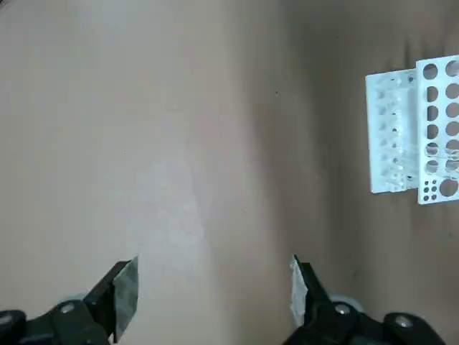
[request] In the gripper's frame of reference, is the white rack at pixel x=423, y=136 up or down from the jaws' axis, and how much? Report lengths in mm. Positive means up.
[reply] 77
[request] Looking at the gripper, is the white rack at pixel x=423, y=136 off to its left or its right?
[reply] right
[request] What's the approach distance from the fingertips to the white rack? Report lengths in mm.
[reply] 293
